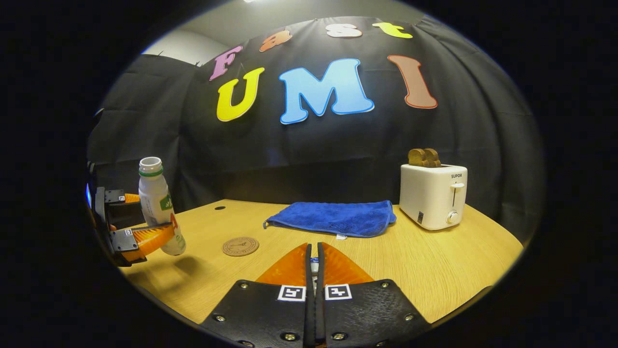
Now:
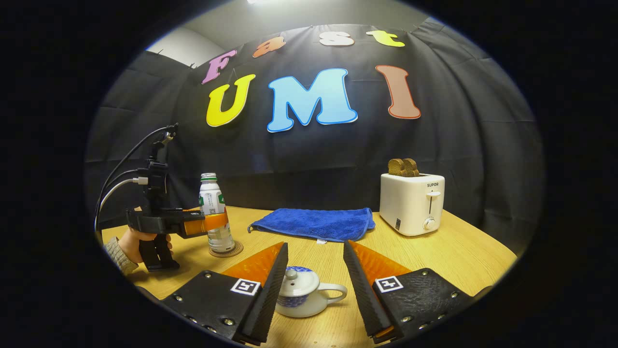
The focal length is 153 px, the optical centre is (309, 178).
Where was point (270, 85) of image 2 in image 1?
[281, 77]
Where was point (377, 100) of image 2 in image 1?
[392, 90]
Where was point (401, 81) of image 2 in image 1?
[415, 71]
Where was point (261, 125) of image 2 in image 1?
[274, 118]
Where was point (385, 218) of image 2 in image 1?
[406, 211]
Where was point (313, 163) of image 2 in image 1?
[330, 155]
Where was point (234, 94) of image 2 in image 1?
[244, 87]
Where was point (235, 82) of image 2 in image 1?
[244, 76]
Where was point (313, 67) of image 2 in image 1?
[323, 58]
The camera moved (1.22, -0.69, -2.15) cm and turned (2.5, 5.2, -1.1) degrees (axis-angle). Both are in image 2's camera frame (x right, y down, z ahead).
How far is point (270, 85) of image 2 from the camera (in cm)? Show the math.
Match in image 1: (281, 77)
Lens distortion: too large to triangulate
Depth by eye ≈ 57.4 cm
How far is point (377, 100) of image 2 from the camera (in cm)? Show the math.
Match in image 1: (392, 90)
Lens distortion: too large to triangulate
Depth by eye ≈ 50.2 cm
